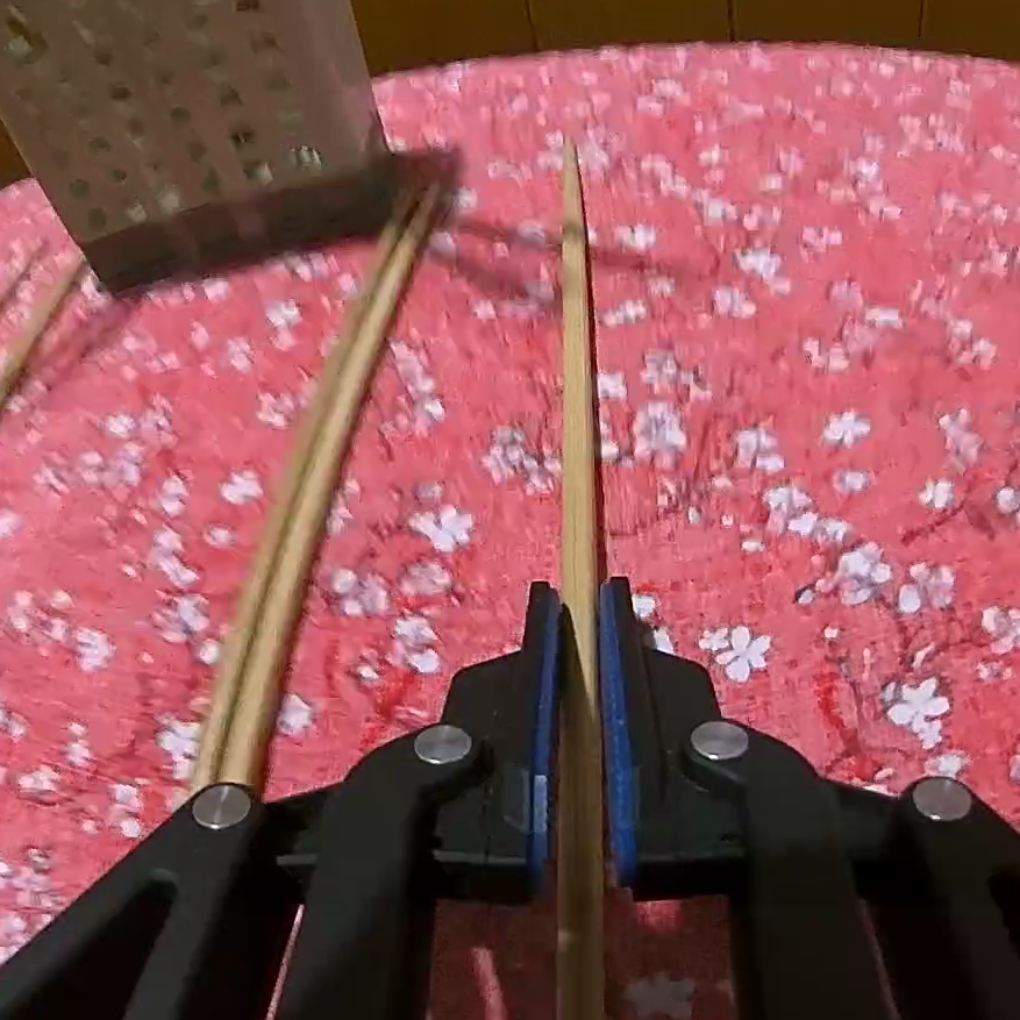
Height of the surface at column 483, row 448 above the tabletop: 0.000 metres.
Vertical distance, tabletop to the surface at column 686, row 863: 0.047 metres.
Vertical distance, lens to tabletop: 0.127 metres.
